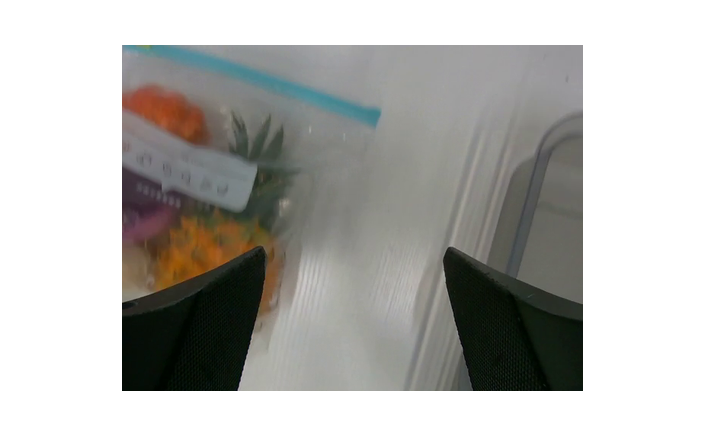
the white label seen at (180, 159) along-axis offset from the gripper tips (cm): 11.7
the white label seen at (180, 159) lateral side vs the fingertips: left
